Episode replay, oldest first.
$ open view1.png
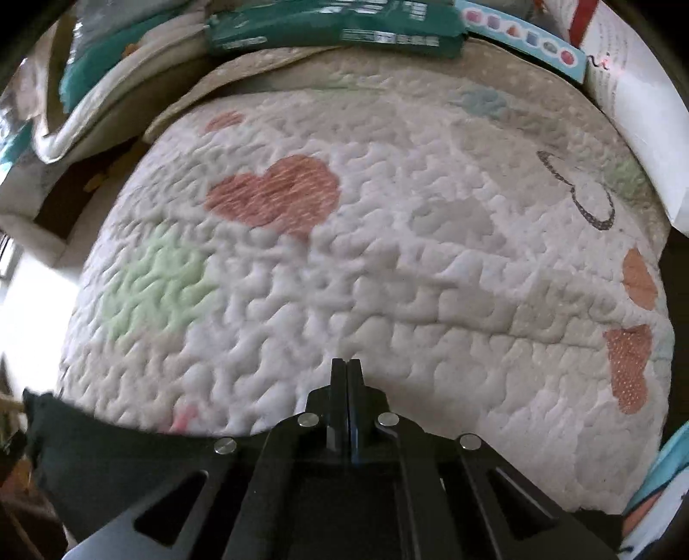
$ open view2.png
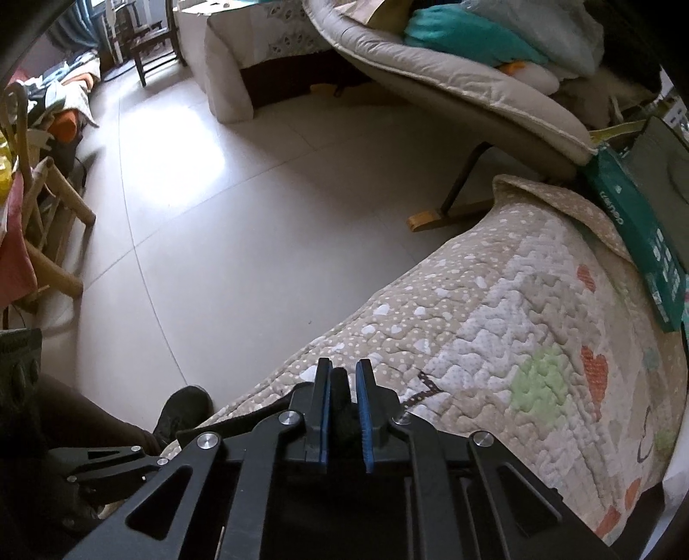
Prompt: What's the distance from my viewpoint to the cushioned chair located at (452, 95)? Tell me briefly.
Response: About 27.4 cm.

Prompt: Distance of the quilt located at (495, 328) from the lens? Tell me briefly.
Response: The camera is 21.0 cm from the quilt located at (495, 328).

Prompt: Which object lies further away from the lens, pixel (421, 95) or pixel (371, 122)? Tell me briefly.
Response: It would be pixel (371, 122).

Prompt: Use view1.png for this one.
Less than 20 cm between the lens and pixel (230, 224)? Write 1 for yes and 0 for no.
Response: 1

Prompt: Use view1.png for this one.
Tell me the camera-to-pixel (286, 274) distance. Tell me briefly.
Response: Its depth is about 14.6 cm.

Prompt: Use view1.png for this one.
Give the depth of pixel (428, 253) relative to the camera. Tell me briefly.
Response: 13.4 cm from the camera.

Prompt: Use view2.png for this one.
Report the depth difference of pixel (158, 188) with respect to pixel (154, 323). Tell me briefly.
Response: 11.5 cm behind.

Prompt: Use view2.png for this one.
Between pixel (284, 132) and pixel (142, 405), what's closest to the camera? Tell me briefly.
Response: Pretty sure it's pixel (142, 405).

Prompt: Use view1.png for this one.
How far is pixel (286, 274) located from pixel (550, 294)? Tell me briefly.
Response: ~15.9 cm

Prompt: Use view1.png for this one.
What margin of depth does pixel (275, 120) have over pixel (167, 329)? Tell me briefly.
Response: 6.3 cm behind.

